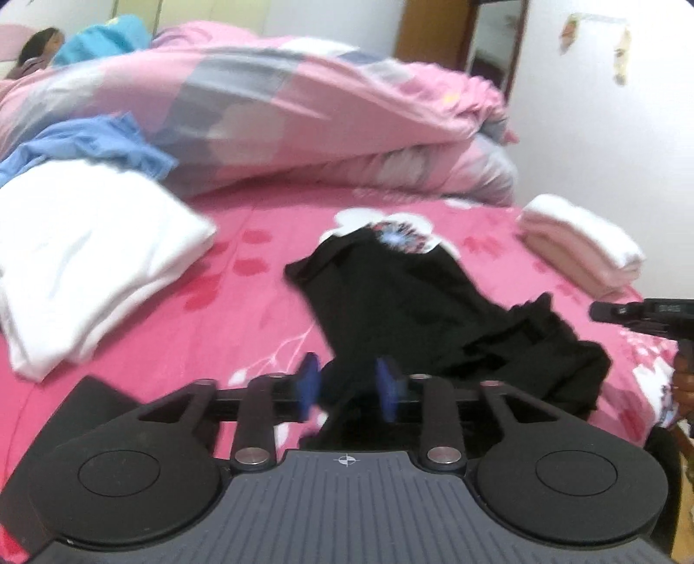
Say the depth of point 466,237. Close to 62 centimeters.
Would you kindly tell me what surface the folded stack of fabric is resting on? A bed with a pink floral cover.
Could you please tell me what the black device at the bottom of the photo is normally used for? Gripping and picking up objects.
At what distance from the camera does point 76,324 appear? 19 centimeters from the camera.
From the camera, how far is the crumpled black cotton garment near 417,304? 38 centimeters from the camera.
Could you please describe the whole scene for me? A black gripper reaches over a bed with a pink floral cover, where a dark garment lies spread out. White and blue fabric is heaped on the left, a folded stack sits on the right, and a large bundle of pink and grey checked bedding lies behind. Another gripper-like device, apparently held by a hand, is partly visible at the right edge.
